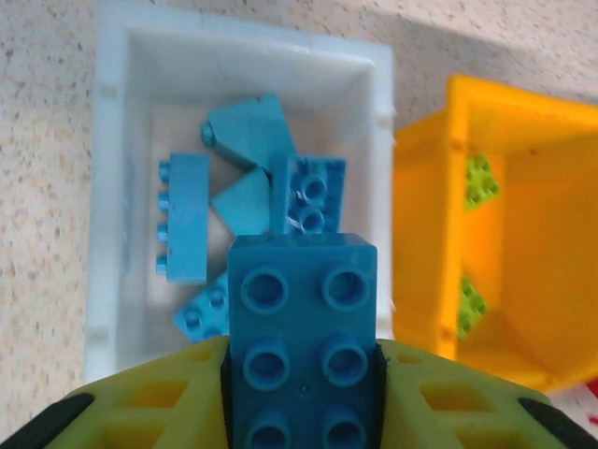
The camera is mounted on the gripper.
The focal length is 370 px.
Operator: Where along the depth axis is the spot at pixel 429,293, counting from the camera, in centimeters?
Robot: 17.7 cm
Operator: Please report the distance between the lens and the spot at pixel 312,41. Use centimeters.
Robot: 15.3 cm
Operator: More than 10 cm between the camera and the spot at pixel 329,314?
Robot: Nope
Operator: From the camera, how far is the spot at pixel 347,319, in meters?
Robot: 0.078 m
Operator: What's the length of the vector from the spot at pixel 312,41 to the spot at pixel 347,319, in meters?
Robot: 0.123 m
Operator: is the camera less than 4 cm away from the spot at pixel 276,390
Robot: Nope
